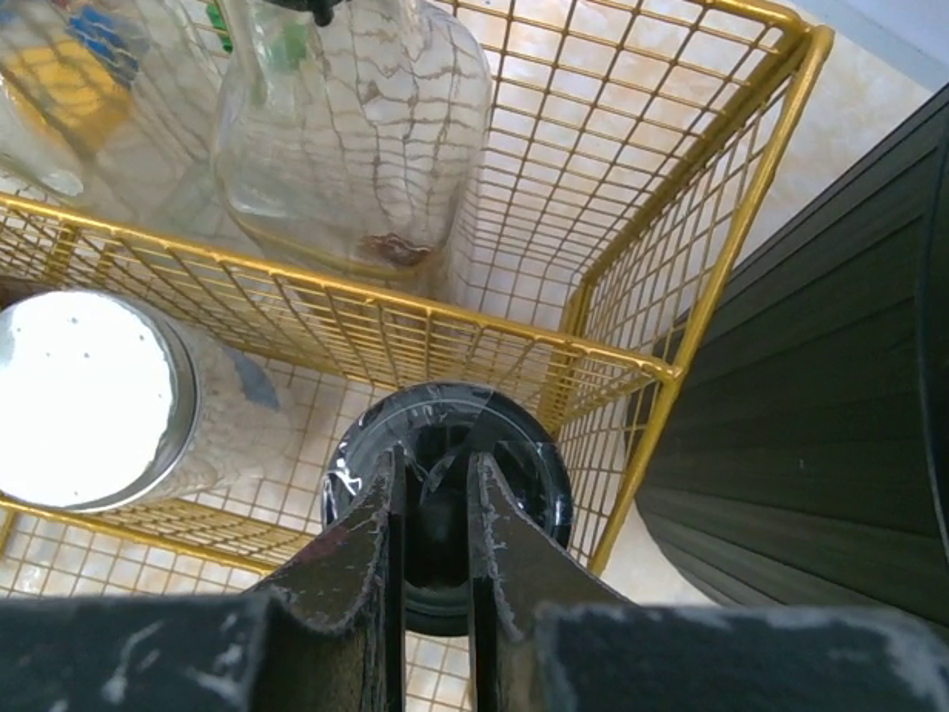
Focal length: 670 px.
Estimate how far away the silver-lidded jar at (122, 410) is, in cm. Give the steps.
Physical size ≈ 5.5 cm
Opposite edges: (102, 293), (138, 503)
Size in the image = √((138 - 102)² + (503 - 293)²) = 213 px
Distance from the camera = focal length × physical size / size in the image = 670 × 5.5 / 213 = 17.3 cm
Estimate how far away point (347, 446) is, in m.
0.158
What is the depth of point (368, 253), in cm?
15.6
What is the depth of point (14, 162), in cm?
14.6
